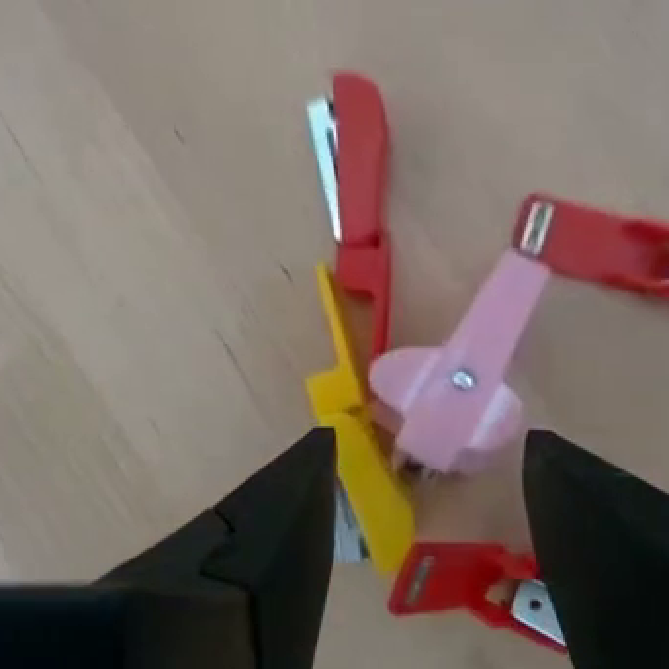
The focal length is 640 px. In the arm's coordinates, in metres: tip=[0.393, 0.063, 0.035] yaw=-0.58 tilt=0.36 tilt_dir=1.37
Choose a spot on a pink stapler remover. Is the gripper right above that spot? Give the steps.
Pink stapler remover: at (456, 388)
Where the gripper would land: (440, 451)
Gap right in the image ≈ 0.002 m
Gap up in the image ≈ 0.011 m
Image right, in the arm's axes = (cos(yaw), sin(yaw)) = (cos(-0.58), sin(-0.58)) = (0.836, -0.548)
Image up, in the arm's axes = (-sin(yaw), cos(yaw)) = (0.548, 0.836)
Move = gap right · image right + gap up · image up = 0.002 · (0.836, -0.548) + 0.011 · (0.548, 0.836) = (0.008, 0.008) m
Goal = tip + move = (0.393, 0.063) + (0.008, 0.008) = (0.401, 0.071) m
Length of the move = √(0.008² + 0.008²) = 0.011 m
Lined up (within 0.02 m)? 0.011 < 0.02, so yes
